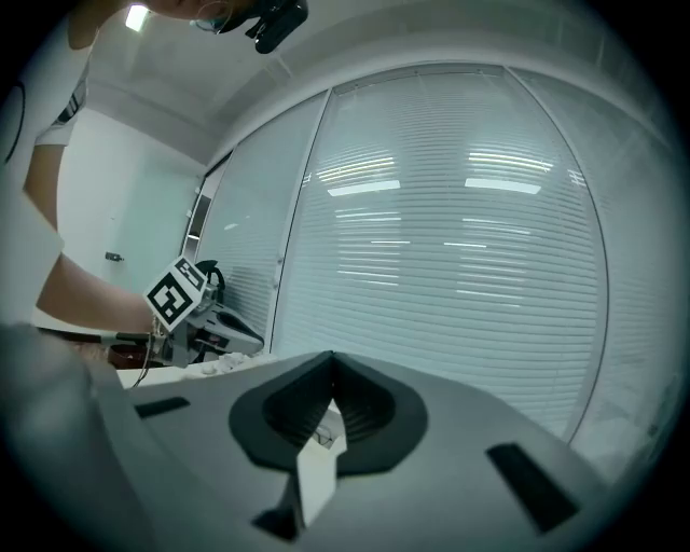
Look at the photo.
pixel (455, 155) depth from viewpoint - 0.401 m
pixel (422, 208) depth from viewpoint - 0.434 m
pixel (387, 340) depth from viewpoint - 0.418 m
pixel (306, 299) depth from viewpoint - 0.554 m
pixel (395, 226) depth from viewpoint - 0.461 m
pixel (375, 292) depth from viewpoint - 0.456 m
